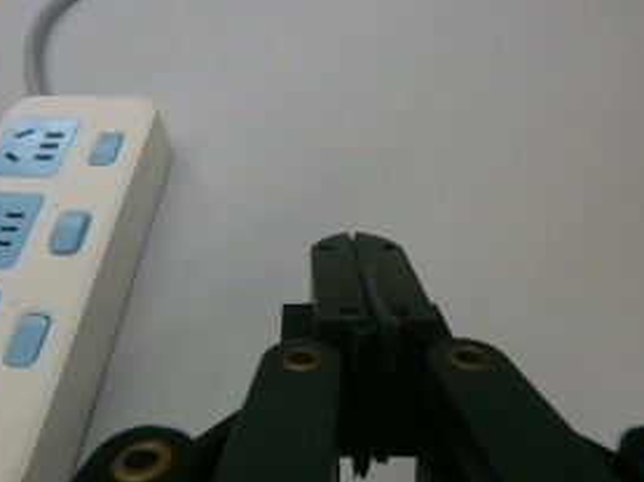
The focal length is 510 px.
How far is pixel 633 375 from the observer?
0.18 metres

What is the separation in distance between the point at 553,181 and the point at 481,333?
83 mm

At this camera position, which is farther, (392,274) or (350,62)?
(350,62)

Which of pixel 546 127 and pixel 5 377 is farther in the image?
pixel 546 127

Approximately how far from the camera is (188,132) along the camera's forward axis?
254 millimetres

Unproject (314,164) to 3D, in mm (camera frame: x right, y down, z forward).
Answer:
(-3, -36, 238)

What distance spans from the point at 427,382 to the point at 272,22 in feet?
0.90

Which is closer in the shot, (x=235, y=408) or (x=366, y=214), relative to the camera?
(x=235, y=408)

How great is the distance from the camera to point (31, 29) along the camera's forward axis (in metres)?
0.29

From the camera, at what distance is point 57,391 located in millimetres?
160

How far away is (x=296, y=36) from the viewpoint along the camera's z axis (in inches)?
11.44

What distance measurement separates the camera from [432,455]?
0.07 metres

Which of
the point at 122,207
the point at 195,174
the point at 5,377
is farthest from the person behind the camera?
the point at 195,174

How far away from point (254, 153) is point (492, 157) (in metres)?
0.11

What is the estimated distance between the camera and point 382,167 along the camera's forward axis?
23.6 cm

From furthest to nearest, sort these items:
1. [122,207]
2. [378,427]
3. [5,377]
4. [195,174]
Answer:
[195,174], [122,207], [5,377], [378,427]

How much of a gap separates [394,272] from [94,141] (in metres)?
0.17

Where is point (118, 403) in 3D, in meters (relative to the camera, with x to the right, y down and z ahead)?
(-0.075, 0.060, 0.185)

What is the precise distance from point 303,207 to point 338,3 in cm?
15.2

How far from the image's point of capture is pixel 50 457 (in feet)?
0.52

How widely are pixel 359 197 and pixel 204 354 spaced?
94 millimetres

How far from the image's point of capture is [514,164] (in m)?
0.23

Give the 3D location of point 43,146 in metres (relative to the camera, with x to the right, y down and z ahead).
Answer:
(-0.119, -0.040, 0.213)
